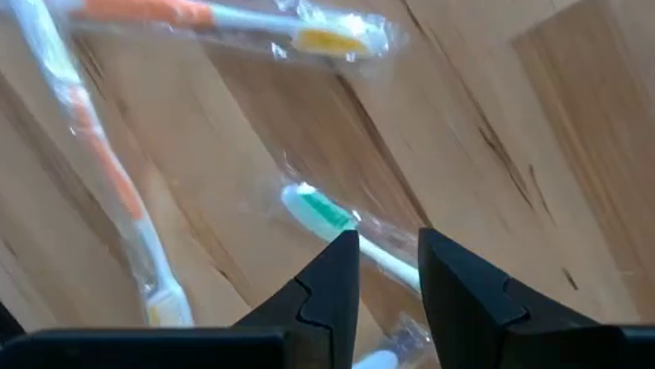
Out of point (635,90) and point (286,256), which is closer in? Point (635,90).
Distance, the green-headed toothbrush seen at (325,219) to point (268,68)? ~6.1 cm.
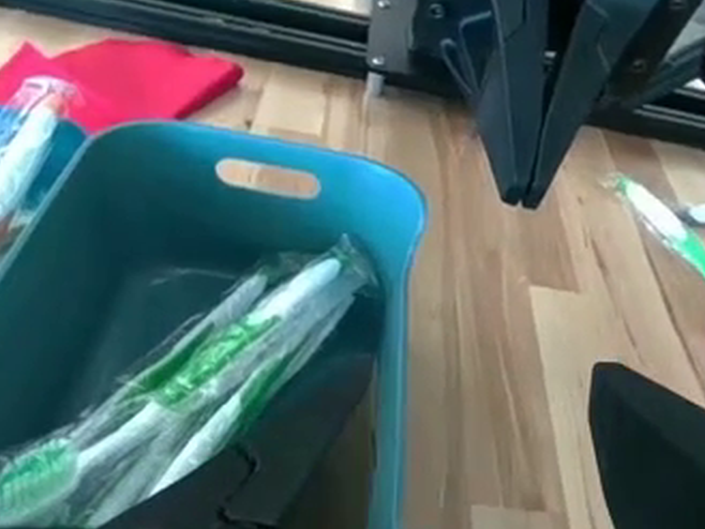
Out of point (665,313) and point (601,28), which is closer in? Point (601,28).
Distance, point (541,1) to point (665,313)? ~28.5 cm.
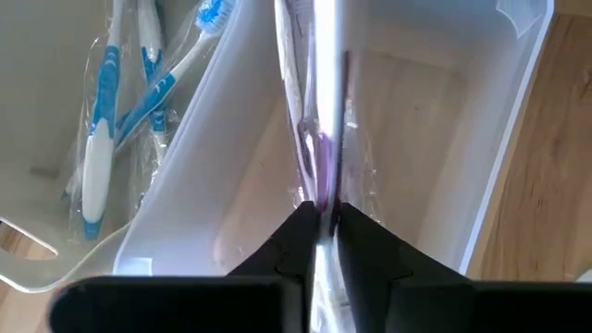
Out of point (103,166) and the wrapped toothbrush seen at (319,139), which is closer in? The wrapped toothbrush seen at (319,139).
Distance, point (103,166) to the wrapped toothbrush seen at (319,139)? ~12.7 cm.
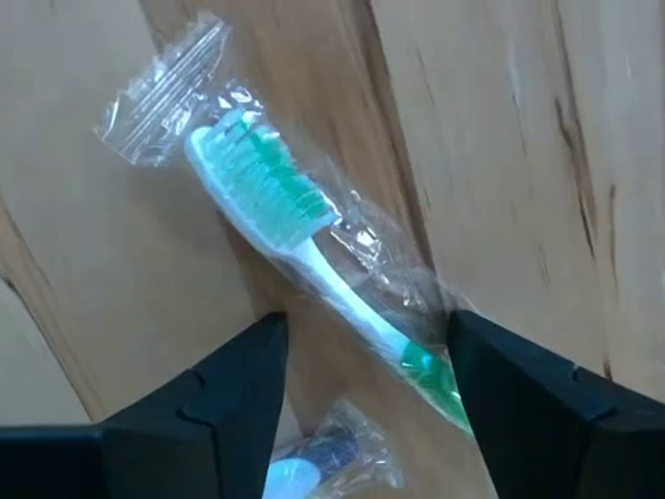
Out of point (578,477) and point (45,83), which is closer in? Point (578,477).
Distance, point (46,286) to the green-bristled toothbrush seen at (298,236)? ~5.5 cm.
